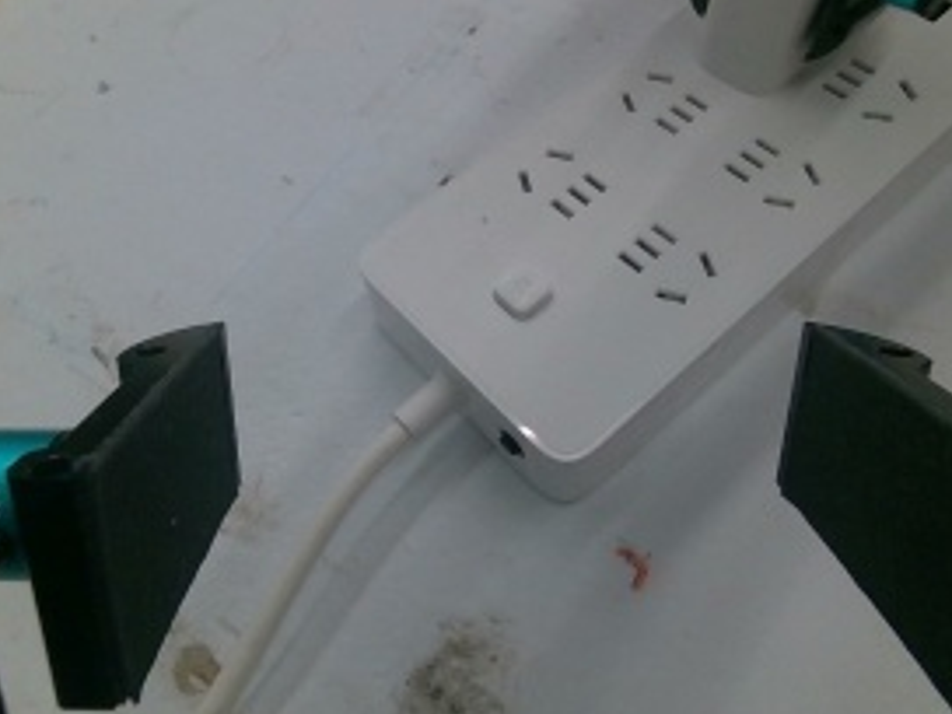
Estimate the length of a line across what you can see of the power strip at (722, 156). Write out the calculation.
True size ≈ 8.4 cm
Opposite edges: (635, 62), (825, 268)
Apparent size = sqrt((825 - 635)^2 + (268 - 62)^2) = 280 px
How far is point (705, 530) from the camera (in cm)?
19.4
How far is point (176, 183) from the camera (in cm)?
27.4
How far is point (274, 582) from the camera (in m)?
0.195
